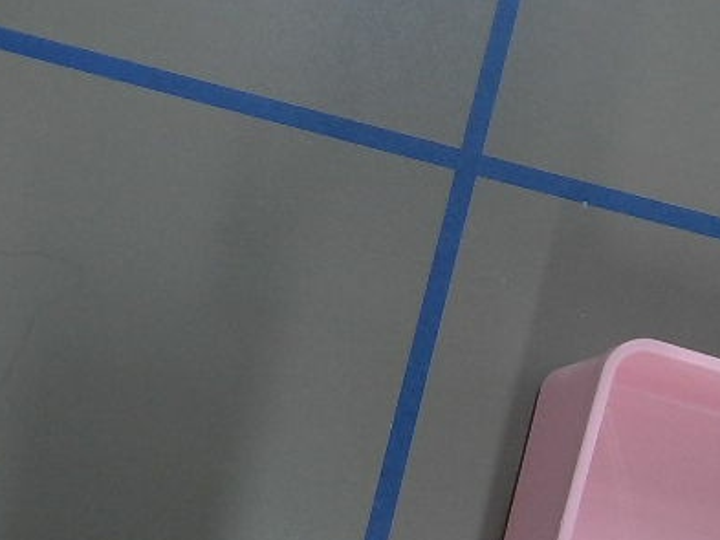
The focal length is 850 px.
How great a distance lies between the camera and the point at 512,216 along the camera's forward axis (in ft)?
1.265

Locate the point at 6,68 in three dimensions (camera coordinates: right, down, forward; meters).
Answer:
(-0.159, -0.091, 0.379)

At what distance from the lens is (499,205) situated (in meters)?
0.386

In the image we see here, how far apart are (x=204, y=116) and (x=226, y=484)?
163mm

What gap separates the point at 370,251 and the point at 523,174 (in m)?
0.079

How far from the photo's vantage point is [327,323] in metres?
0.376

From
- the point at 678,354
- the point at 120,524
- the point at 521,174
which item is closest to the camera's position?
the point at 678,354

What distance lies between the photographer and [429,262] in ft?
1.251

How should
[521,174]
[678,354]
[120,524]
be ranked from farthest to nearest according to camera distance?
[521,174]
[120,524]
[678,354]

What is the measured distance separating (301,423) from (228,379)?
37 mm

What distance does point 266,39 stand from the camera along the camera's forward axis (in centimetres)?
38.7

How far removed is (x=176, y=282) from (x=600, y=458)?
7.95 inches

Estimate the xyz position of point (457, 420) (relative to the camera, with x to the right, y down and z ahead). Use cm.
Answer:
(4.3, 6.6, 37.5)

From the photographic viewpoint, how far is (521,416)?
37.7 centimetres

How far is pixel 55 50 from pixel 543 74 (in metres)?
0.223

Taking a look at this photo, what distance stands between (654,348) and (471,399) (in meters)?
0.112

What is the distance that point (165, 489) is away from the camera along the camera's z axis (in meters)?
0.365

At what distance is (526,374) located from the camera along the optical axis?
1.243 ft

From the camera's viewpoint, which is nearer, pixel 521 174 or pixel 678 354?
pixel 678 354

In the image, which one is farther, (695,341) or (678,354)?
(695,341)

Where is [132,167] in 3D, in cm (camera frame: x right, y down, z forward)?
(-10.1, -4.6, 37.8)

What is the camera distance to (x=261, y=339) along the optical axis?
0.374 meters
